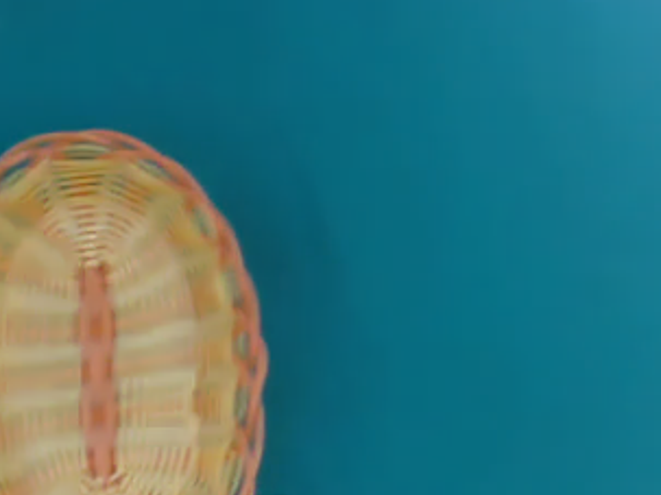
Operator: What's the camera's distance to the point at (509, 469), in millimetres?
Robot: 482 millimetres
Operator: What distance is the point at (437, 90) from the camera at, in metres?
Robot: 0.493 metres
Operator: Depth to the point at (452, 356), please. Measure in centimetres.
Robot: 48.3 centimetres
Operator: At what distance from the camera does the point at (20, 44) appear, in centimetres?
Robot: 46.4 centimetres
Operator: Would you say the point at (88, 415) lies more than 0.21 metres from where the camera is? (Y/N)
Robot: Y
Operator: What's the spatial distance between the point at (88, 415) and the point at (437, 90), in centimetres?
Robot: 23.0 centimetres
